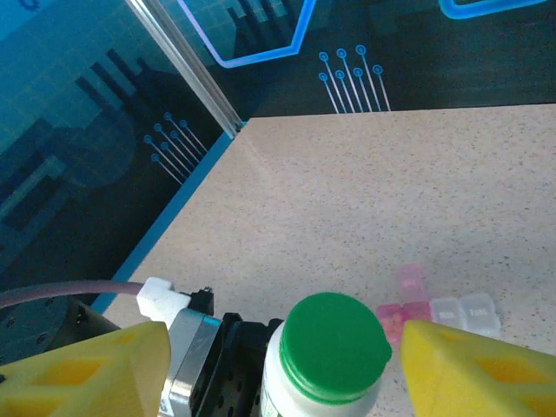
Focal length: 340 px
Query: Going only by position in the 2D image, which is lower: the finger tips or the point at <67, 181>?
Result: the finger tips
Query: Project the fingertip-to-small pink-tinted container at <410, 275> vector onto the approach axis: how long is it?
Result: about 26.1 cm
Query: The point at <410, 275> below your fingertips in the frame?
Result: no
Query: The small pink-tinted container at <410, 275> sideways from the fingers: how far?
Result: right by 15.3 cm
